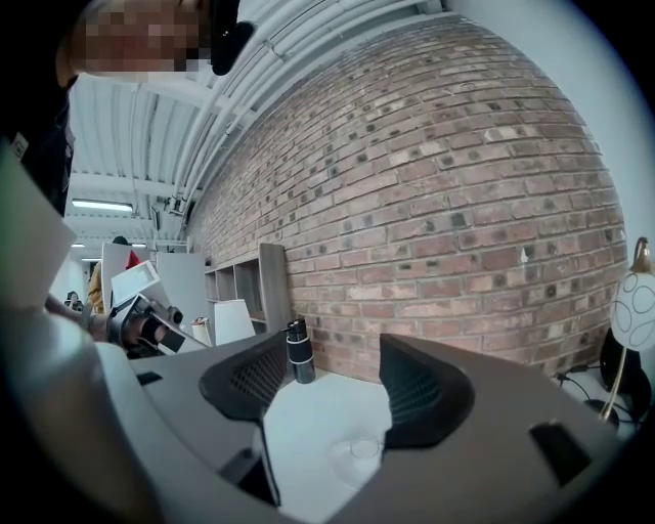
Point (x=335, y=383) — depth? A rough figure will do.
20 in
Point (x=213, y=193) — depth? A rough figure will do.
59 in
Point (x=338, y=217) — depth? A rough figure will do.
22 in
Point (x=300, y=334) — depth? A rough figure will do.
21 in
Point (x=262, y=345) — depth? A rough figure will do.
3 in
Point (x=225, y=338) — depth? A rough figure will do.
17 in
